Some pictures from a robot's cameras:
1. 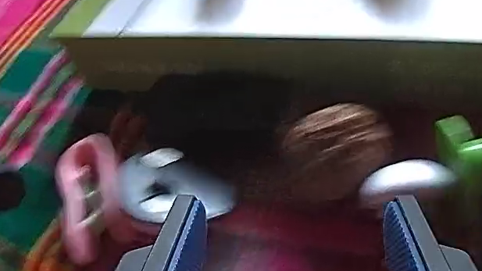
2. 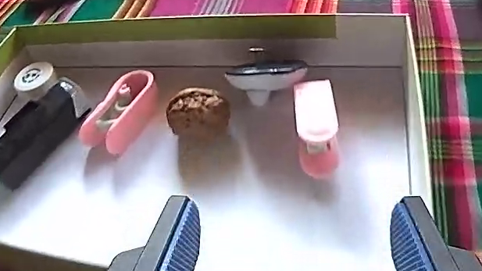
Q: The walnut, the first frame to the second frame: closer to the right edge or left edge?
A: Left edge.
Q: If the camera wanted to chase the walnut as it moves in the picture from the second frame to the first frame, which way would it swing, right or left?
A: Right.
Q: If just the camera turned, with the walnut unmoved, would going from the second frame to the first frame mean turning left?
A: Yes.
